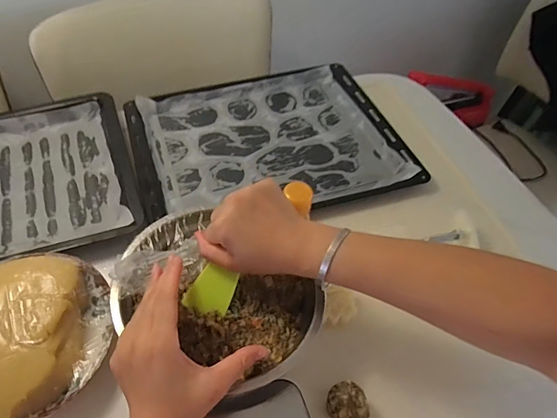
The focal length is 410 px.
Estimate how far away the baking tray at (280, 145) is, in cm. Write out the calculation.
Opposite edges: (138, 184), (400, 137)
Actual size: about 42.1 cm
Apparent size = sqrt((400 - 138)^2 + (184 - 137)^2) = 266 px
Distance = focal length * actual size / apparent size = 410 * 42.1 / 266 = 64.9 cm
